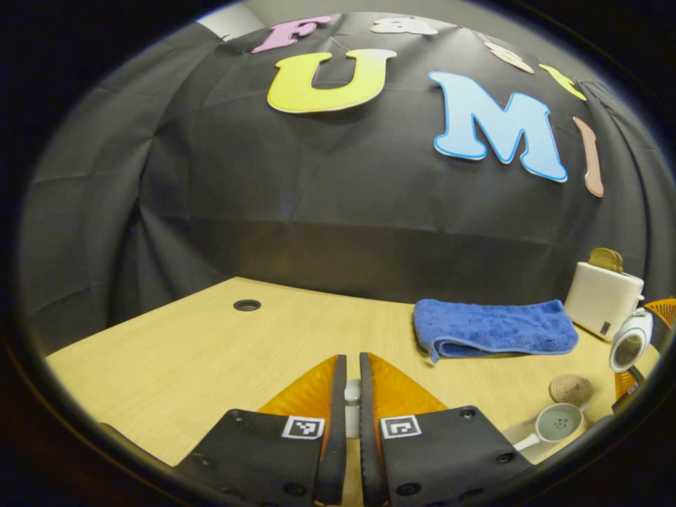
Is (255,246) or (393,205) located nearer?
(393,205)

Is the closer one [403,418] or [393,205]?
[403,418]

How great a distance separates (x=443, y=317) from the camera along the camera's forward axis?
37.6 centimetres

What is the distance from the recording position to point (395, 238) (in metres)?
0.504

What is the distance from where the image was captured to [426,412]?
6.5 centimetres

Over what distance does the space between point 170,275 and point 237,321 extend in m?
0.456

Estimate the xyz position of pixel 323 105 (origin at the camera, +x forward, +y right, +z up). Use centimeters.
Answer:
(45.2, -4.4, 41.8)

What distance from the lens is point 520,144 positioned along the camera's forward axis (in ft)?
1.188

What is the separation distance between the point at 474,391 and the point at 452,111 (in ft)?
2.109

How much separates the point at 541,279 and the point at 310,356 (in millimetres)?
601

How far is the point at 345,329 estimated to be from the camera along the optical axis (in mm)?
389

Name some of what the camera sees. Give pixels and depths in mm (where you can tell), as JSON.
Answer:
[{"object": "folded blue towel", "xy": [493, 327], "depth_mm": 305}, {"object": "round cork coaster", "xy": [570, 389]}, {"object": "lidless teapot", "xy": [556, 424]}, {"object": "white toaster", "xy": [602, 299]}]

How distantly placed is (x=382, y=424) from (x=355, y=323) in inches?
14.53

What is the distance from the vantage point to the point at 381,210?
49.7cm

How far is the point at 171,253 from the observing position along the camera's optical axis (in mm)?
612

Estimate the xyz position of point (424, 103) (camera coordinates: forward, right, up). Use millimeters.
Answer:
(415, 203, 425)

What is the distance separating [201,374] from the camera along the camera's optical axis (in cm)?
20.6

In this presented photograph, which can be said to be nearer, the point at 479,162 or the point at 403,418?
the point at 403,418
